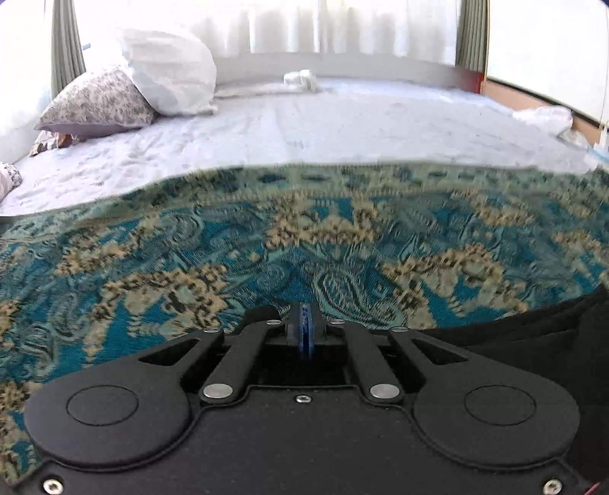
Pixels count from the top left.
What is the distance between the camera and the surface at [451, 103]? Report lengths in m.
0.886m
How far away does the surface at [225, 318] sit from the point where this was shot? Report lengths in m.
0.182m
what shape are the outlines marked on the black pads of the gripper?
oval
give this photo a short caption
gripper facing a bed with a teal paisley blanket
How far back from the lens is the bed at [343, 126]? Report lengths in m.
0.550m
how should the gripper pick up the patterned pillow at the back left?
gently pinch a corner or edge
